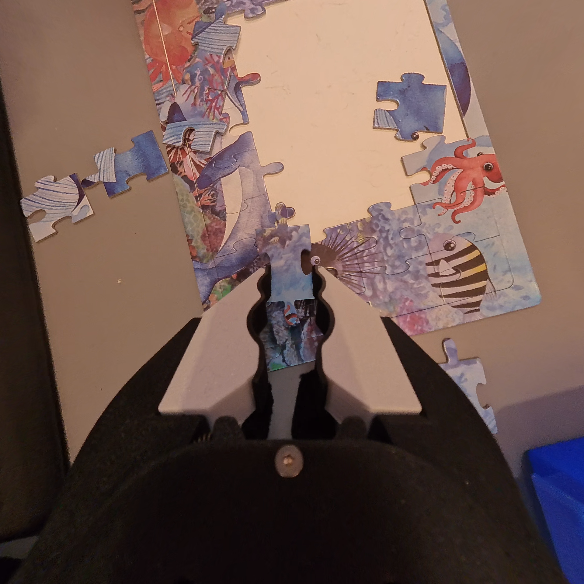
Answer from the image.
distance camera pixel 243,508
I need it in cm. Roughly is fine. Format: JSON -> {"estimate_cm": 4}
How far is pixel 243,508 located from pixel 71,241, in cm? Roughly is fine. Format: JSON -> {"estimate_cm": 21}
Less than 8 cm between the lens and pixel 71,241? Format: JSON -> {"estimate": false}
